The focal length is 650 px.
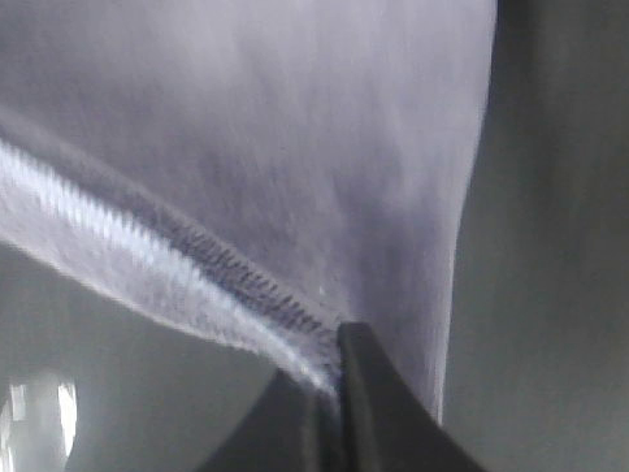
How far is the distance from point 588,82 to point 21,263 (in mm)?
344

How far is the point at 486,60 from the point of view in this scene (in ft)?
1.096

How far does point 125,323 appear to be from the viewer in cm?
39.5

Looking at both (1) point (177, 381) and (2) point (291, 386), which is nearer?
(2) point (291, 386)

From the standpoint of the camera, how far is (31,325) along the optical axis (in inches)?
16.13

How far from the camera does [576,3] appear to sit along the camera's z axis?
32.8cm

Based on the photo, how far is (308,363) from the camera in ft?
0.330

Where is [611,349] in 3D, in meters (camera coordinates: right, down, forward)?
(0.151, 0.057, 0.333)

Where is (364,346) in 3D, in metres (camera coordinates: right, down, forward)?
(0.008, 0.018, 0.107)

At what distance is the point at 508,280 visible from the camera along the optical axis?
0.343m

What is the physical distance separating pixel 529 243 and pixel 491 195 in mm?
32

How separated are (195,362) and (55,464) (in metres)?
0.114

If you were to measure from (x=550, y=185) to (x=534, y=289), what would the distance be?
0.055 m

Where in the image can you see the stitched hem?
(109,237)

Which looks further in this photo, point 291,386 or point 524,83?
point 524,83

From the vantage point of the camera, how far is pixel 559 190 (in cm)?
33.4

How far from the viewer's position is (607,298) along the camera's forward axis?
0.332 m
